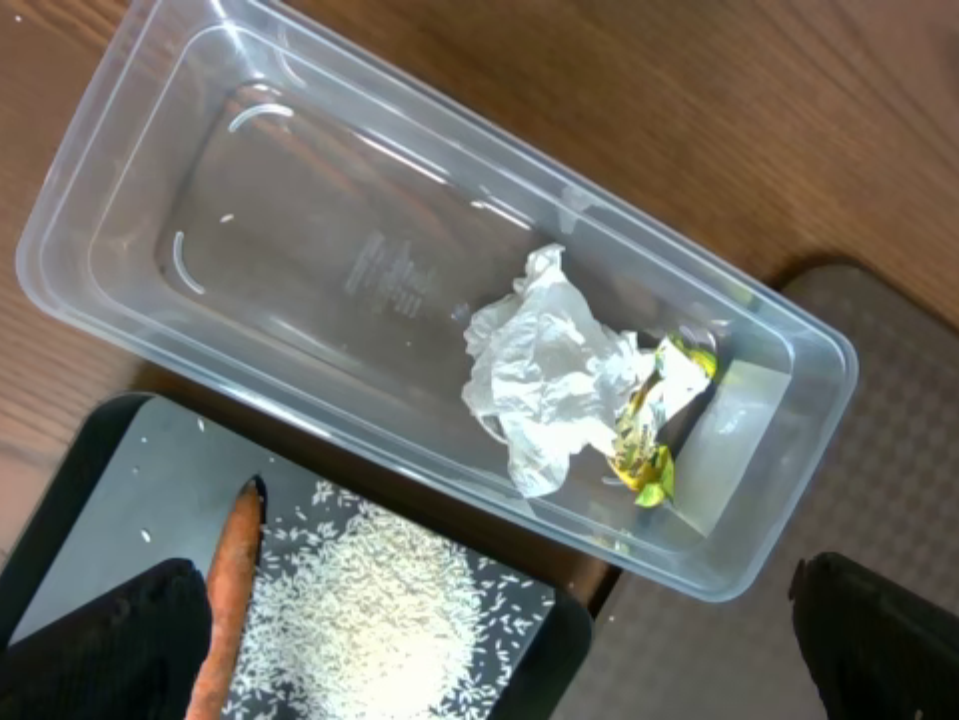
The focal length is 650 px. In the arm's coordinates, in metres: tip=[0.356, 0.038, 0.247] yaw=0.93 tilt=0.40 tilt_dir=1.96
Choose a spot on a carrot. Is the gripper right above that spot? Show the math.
Carrot: pixel (232, 573)
Going straight down, the gripper lands at: (391, 371)
Offset right in the picture ≈ -0.081 m
Offset up in the picture ≈ -0.098 m
Picture right, in the arm's axes = (cos(yaw), sin(yaw)) = (cos(0.93), sin(0.93)) = (0.598, 0.802)
Picture up, in the arm's axes = (-sin(yaw), cos(yaw)) = (-0.802, 0.598)
Move = offset right × picture right + offset up × picture up = -0.081 × (0.598, 0.802) + (-0.098) × (-0.802, 0.598) = (0.030, -0.124) m
Goal = tip + move = (0.356, 0.038) + (0.030, -0.124) = (0.386, -0.086) m
Distance to move = √(0.030² + (-0.124)²) = 0.128 m
Lined up (within 0.02 m)? 0.128 ≥ 0.02, so no
